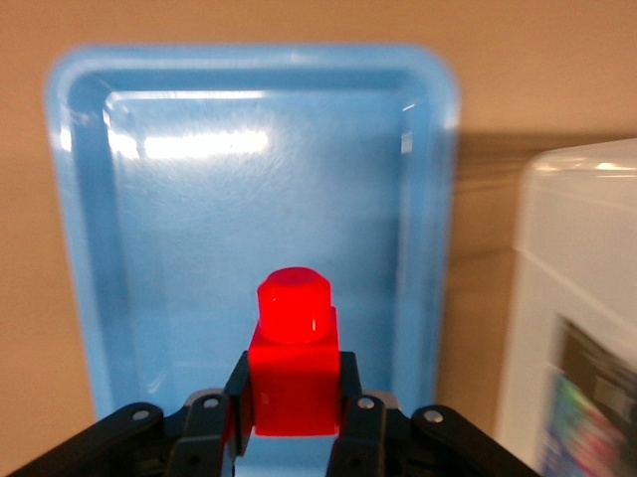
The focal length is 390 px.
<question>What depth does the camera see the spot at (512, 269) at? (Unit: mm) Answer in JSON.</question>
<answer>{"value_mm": 299}</answer>
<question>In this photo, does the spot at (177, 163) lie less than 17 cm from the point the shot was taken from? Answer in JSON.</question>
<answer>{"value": false}</answer>
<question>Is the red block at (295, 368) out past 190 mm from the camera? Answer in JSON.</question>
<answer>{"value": false}</answer>
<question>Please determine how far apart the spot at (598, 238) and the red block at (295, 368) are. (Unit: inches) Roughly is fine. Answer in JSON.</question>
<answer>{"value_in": 6}</answer>
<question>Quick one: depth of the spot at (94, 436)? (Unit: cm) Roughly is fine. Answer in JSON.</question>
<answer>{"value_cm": 10}</answer>
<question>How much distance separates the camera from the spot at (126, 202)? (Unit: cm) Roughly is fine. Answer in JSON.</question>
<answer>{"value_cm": 29}</answer>
